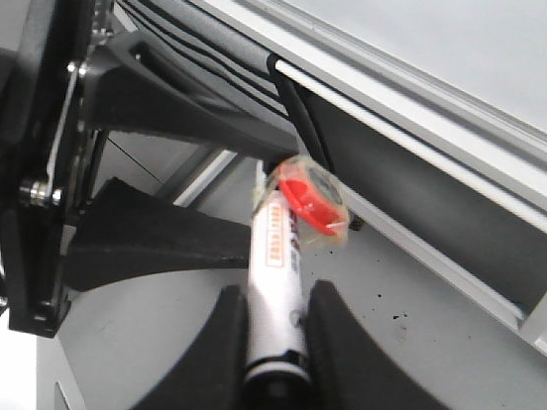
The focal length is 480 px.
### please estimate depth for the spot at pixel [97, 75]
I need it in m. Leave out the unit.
0.143

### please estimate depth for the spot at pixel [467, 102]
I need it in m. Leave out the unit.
0.270

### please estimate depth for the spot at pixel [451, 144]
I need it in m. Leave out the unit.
0.316

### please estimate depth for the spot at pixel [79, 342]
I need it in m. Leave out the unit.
1.245

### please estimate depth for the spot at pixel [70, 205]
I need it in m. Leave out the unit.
0.173

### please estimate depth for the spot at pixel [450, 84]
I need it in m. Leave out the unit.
0.270

